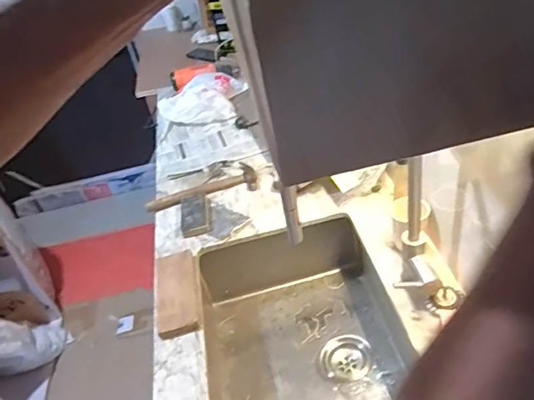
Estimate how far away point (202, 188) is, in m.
1.347
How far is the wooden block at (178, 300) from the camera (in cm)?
104.7
